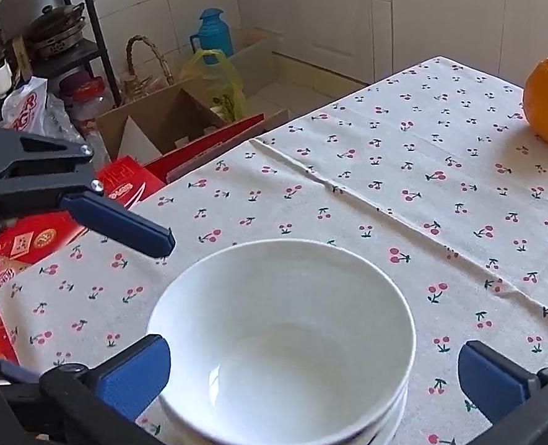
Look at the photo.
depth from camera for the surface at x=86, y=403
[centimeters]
7.7
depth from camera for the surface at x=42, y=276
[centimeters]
36.4
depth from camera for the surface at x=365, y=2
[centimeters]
133.8
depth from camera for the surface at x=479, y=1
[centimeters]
101.7
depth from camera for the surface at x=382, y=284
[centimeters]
18.1
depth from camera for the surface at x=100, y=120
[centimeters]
108.5
